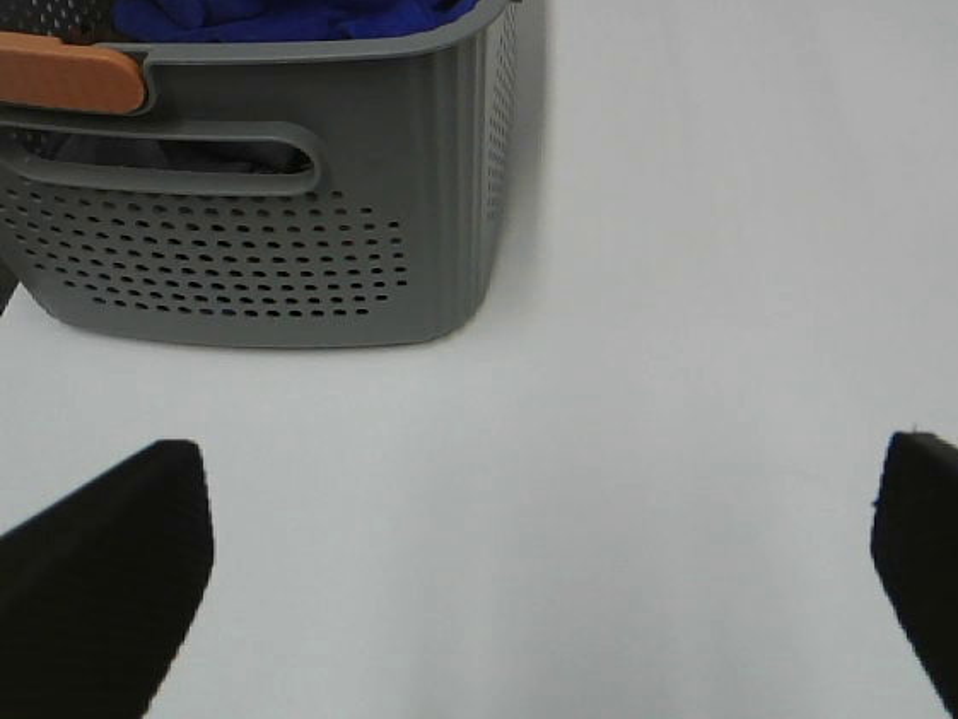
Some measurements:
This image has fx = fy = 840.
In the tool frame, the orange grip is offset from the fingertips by 15 cm left, 3 cm up and 19 cm forward.
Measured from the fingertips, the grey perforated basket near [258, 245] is 27 cm away.
